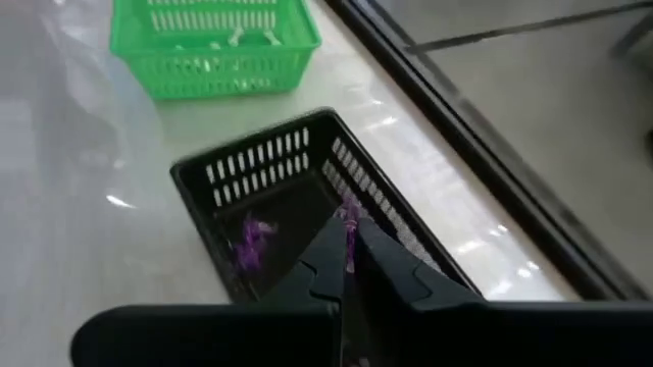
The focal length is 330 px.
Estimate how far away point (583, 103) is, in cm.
184.8
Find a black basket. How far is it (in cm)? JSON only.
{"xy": [282, 174], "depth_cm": 24.3}
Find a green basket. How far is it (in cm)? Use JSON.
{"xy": [178, 29], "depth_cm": 31.3}
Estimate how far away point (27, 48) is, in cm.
28.5
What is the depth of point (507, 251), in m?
0.253
